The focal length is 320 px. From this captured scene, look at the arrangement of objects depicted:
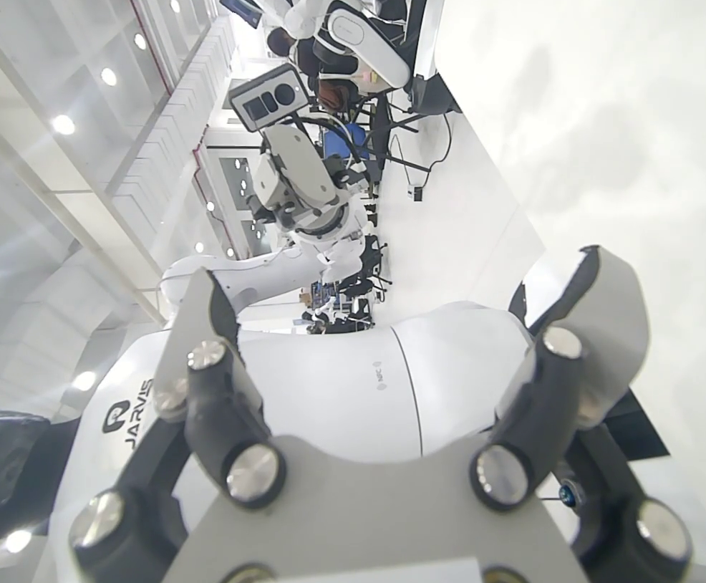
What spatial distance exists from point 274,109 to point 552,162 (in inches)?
10.20

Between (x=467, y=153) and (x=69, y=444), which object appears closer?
(x=69, y=444)

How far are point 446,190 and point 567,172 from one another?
1.717 meters

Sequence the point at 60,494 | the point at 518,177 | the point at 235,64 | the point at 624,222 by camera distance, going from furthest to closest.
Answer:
the point at 235,64
the point at 60,494
the point at 518,177
the point at 624,222

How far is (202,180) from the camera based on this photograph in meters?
4.758

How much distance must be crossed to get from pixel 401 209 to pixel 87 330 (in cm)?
371.7

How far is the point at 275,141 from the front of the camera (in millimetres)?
201

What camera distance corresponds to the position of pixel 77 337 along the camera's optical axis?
407.0 cm

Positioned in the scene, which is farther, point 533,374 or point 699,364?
point 699,364

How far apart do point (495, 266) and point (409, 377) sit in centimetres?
111.3

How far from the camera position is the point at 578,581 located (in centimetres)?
5.0

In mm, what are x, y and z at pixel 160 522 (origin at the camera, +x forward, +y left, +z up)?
(82, 38, -46)

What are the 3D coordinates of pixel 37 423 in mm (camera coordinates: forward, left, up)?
(516, 394, -160)

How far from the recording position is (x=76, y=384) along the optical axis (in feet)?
13.589

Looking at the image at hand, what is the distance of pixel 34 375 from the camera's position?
3.722m

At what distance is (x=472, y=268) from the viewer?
1604 millimetres

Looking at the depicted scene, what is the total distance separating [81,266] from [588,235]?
4807mm

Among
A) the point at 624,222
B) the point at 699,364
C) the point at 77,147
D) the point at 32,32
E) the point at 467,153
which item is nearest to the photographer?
the point at 699,364

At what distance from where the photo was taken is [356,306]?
11.668ft

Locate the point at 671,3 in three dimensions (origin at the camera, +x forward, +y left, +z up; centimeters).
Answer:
(13.0, -17.8, 16.1)

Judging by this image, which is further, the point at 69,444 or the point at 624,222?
the point at 69,444

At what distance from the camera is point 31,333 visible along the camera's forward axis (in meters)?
3.634

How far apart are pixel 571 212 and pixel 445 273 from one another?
5.940ft
